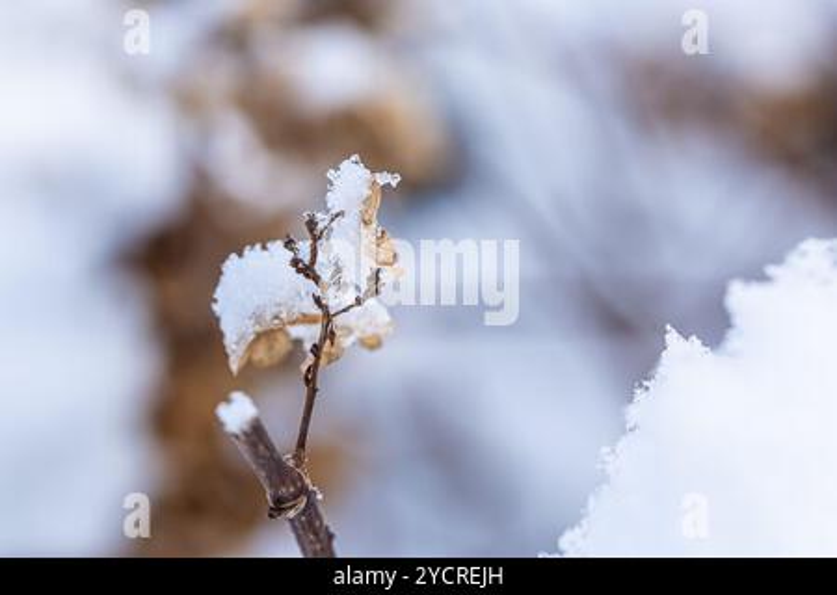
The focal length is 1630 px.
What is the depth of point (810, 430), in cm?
27.8
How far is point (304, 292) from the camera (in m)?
0.29
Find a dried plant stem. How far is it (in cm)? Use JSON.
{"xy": [311, 387], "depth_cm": 27.2}
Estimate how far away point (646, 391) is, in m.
0.28
